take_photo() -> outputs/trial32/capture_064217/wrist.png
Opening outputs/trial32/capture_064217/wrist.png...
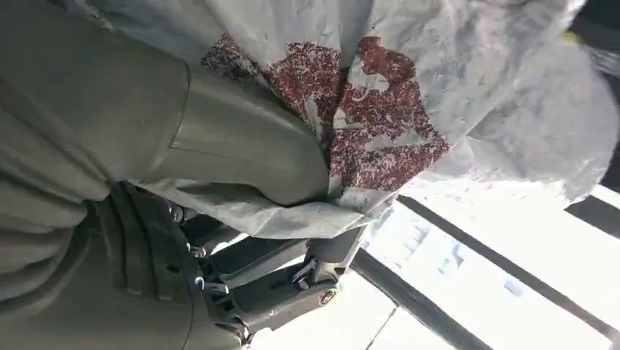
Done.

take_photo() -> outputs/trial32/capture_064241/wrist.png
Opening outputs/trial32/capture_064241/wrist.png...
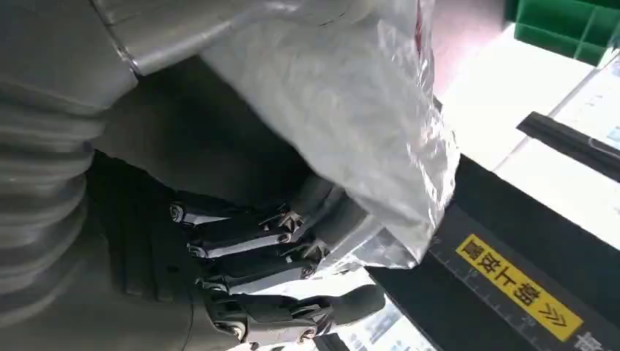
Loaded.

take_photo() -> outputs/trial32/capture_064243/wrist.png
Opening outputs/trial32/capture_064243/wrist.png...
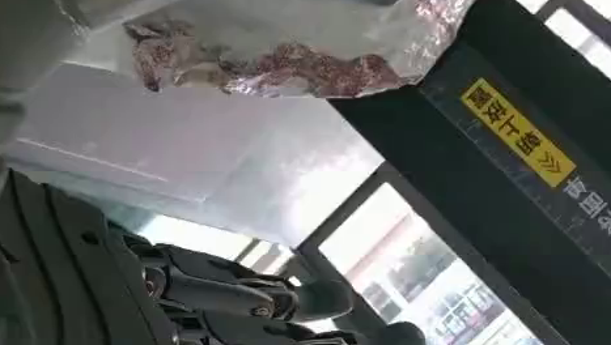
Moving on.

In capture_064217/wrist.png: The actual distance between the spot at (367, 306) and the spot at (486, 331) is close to 89 centimeters.
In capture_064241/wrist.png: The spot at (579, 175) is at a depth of 259 centimeters.
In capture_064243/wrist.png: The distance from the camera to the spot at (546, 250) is 36 centimeters.
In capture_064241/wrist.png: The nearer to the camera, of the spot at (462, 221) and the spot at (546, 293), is the spot at (546, 293).
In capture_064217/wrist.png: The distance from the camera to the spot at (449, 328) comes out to 241 centimeters.
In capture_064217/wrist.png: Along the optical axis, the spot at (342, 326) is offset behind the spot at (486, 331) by 38 centimeters.
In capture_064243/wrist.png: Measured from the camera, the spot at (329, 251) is 308 centimeters away.
